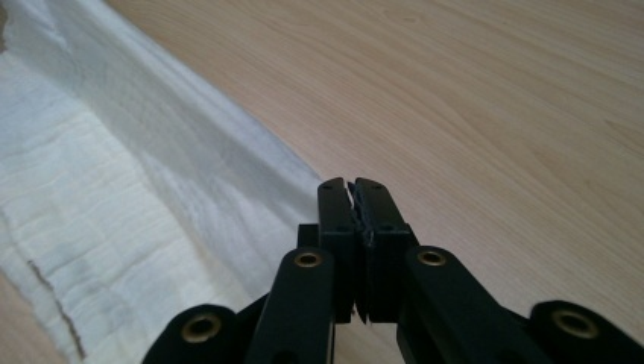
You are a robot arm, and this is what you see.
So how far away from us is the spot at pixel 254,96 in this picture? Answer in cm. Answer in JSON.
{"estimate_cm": 22.1}
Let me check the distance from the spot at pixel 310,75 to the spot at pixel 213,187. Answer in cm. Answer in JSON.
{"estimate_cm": 10.8}
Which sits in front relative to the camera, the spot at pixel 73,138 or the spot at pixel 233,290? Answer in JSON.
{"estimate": "spot at pixel 233,290"}
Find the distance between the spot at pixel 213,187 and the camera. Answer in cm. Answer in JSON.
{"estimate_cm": 17.8}
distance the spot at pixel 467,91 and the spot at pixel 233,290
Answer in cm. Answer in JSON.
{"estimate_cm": 19.4}
